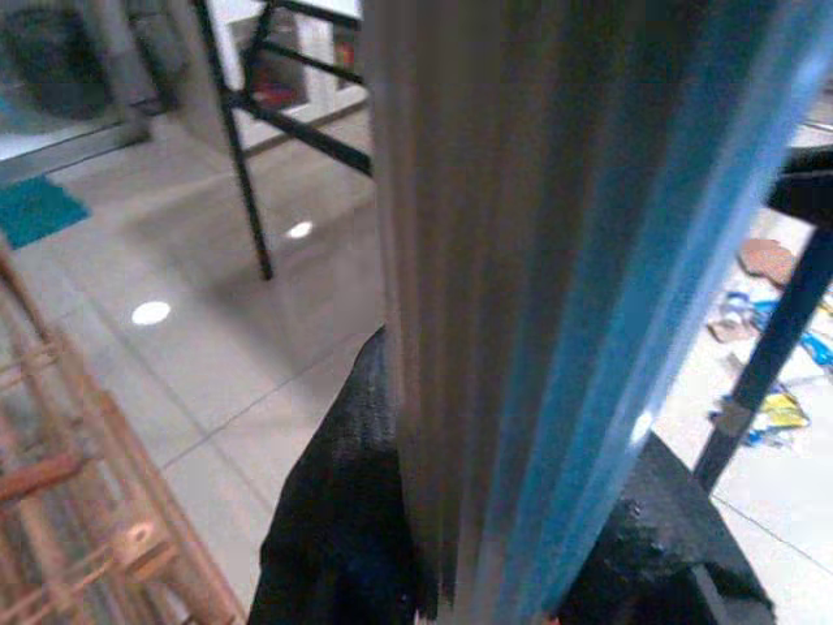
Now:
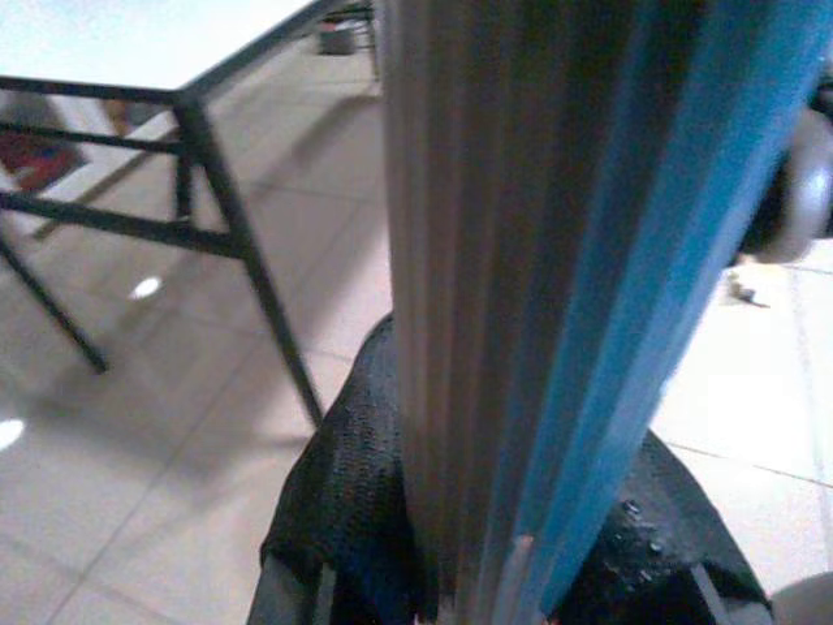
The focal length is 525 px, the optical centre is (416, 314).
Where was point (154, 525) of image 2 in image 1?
[272, 418]
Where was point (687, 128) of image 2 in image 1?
on the gripper
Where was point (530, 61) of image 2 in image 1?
on the gripper
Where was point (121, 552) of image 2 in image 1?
[241, 429]
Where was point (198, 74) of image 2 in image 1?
hidden
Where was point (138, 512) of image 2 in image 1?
[263, 403]
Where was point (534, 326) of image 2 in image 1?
on the gripper
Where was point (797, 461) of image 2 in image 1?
out of view
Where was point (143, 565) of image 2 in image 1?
[255, 447]
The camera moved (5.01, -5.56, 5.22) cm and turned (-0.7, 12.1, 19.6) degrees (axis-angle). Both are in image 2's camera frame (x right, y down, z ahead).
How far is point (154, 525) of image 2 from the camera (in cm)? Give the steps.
Same point in image 1: (272, 418)
Lens distortion: small
Corrected for the turn = (272, 418) rotated by (0.7, -12.1, -19.6) degrees = (194, 484)
Disparity in y = 484 − 525 = -41 px
Pixels from centre = 484 − 314 = 170 px
Depth = (focal length × move down − pixels from centre × move ahead) ÷ disparity = (525 × (-5.56) − 170 × 5.22) ÷ (-41) = (-2919 − 887.4) ÷ (-41) = -3806.4 ÷ (-41) = 92.8 cm
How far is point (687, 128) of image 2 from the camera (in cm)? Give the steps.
Same point in image 1: it moves with the camera, so can't triangulate
Estimated depth ≈ 3.9 cm
